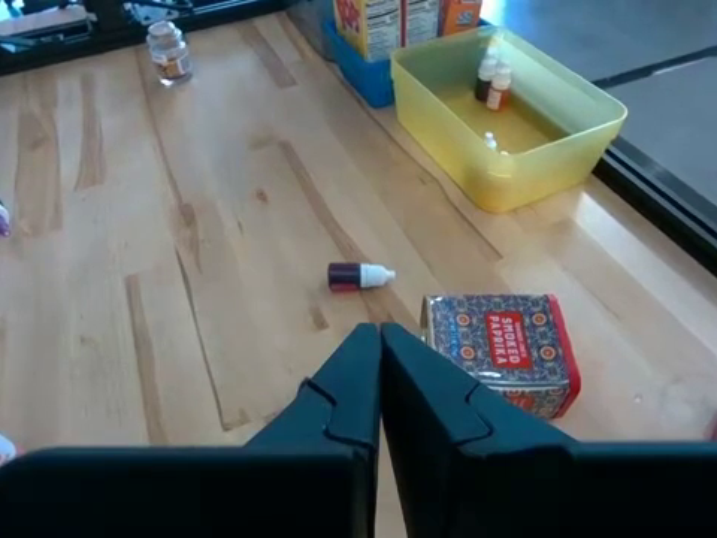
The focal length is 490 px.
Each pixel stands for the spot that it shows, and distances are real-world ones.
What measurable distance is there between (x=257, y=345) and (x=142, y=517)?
306 mm

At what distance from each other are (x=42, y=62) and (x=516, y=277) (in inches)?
24.77

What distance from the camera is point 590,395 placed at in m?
0.30

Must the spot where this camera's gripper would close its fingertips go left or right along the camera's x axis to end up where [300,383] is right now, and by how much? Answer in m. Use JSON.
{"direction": "left", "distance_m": 0.044}

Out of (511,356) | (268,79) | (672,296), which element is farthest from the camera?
(268,79)

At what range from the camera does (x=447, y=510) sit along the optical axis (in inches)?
2.60

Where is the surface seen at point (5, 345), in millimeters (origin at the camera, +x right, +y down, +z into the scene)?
(-255, 55, 337)

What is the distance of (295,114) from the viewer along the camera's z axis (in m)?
0.51

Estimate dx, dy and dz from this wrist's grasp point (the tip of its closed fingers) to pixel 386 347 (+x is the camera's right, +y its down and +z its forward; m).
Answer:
(-0.001, -0.004, -0.017)

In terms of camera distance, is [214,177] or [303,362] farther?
[214,177]

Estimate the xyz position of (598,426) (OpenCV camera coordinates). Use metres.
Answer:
(0.143, 0.094, 0.293)

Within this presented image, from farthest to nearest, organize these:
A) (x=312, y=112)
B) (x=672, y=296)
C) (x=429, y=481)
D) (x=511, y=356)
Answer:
(x=312, y=112)
(x=672, y=296)
(x=511, y=356)
(x=429, y=481)

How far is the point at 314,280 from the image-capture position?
1.210 ft

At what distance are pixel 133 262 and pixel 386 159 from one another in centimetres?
24.1

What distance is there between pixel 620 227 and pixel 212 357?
1.083ft

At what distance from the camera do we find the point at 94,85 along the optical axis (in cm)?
56.7

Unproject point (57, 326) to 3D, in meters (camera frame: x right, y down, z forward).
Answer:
(-0.221, 0.042, 0.347)

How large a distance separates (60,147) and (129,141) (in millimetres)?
73

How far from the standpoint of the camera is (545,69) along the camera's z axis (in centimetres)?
44.1

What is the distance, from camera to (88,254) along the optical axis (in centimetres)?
39.2

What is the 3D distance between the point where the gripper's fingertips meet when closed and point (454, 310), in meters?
0.19

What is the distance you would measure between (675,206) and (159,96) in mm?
522

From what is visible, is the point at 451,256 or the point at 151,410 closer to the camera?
the point at 151,410

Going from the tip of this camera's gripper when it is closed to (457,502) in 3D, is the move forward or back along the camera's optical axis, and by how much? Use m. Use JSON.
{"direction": "back", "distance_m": 0.047}

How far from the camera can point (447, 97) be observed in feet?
1.67

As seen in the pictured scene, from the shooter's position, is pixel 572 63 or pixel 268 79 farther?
pixel 572 63

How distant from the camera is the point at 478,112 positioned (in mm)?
495
